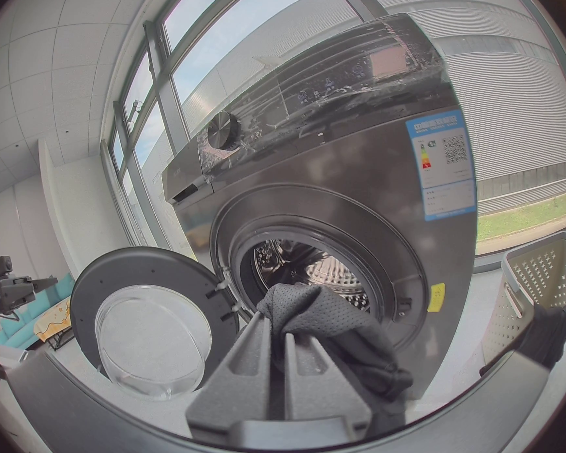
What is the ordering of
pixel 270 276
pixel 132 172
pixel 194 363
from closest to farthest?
pixel 194 363
pixel 270 276
pixel 132 172

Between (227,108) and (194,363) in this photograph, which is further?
(194,363)

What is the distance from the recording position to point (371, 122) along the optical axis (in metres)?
0.151

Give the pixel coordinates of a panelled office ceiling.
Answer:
[43, 67]

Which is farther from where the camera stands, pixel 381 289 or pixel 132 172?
pixel 132 172

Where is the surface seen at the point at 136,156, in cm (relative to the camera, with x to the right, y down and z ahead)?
(-212.9, -102.0, 185.3)

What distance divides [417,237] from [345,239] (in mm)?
94

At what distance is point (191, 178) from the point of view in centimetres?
31.0

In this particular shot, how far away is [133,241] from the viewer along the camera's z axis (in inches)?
100.81

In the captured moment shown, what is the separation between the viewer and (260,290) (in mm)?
451

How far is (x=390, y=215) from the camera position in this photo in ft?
0.602

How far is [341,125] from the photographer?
165 millimetres

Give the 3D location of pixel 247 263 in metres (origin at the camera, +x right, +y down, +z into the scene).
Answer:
(-0.087, 0.091, 0.408)

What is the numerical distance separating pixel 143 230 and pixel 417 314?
3655 millimetres

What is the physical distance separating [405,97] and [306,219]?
0.637ft

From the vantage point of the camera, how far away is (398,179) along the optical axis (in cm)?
16.3

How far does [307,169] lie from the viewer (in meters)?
0.207

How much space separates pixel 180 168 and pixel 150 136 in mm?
1988
